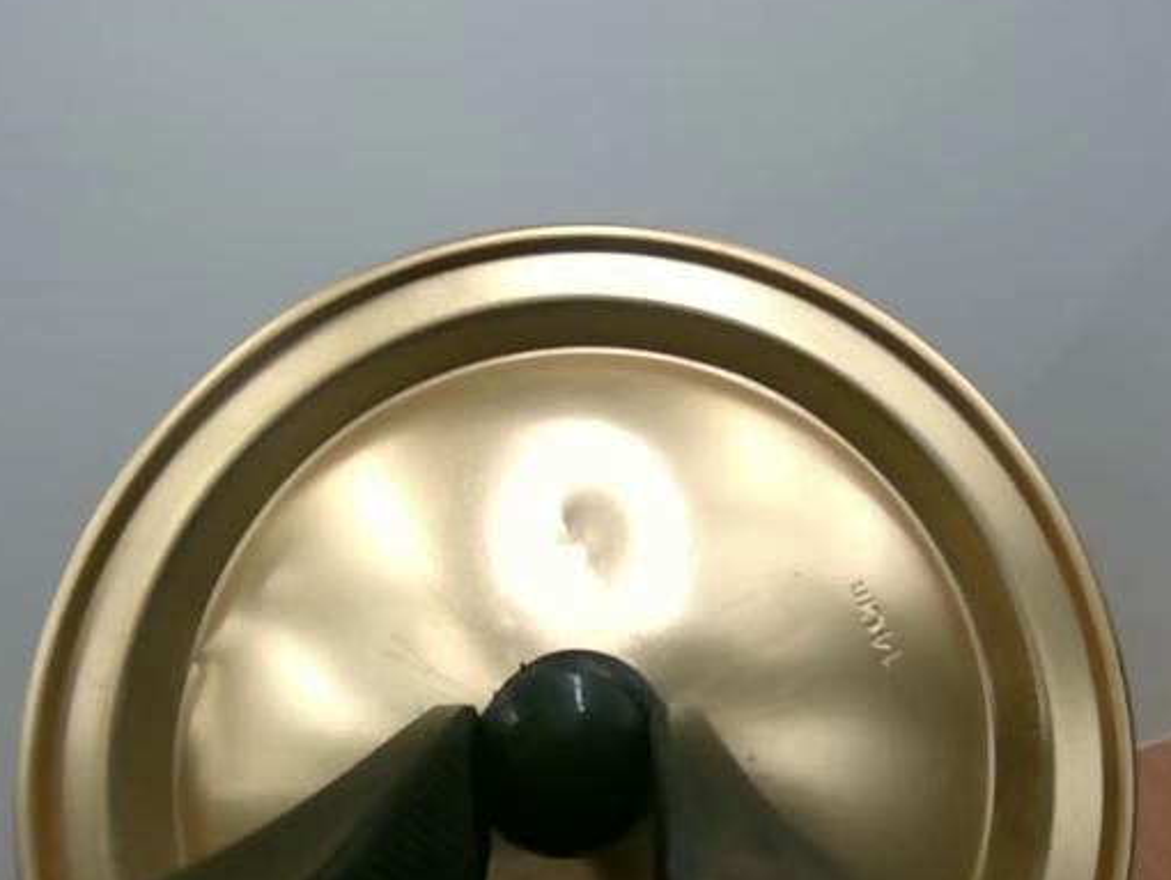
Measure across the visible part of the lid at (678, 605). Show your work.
Actual span: about 16.1 cm
Edge pixels: (76, 552), (1115, 645)
Apparent span = sqrt((1115 - 76)^2 + (645 - 552)^2) = 1043 px
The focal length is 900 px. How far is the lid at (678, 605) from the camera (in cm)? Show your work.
Distance = focal length * actual span / apparent span = 900 * 16.1 / 1043 = 13.9 cm
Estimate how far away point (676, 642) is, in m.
0.145
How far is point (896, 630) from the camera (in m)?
0.145
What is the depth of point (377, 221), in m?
0.351
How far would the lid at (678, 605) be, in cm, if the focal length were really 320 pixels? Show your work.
Distance = focal length * actual span / apparent span = 320 * 16.1 / 1043 = 4.9 cm
